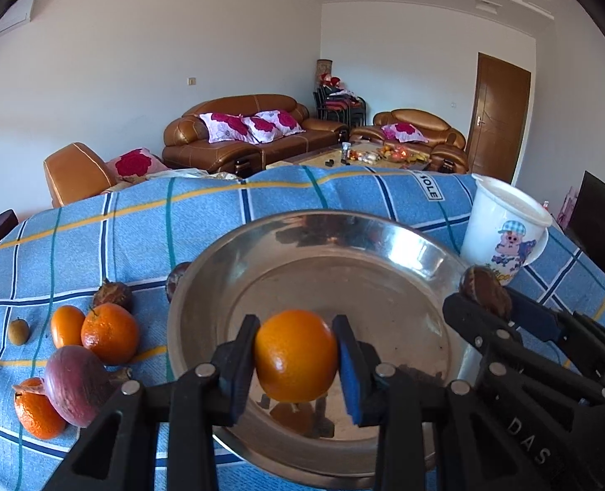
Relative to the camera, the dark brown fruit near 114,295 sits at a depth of 6.6 in.
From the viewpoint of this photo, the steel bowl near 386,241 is 9.6 in away.
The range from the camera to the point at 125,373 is 4.4 in.
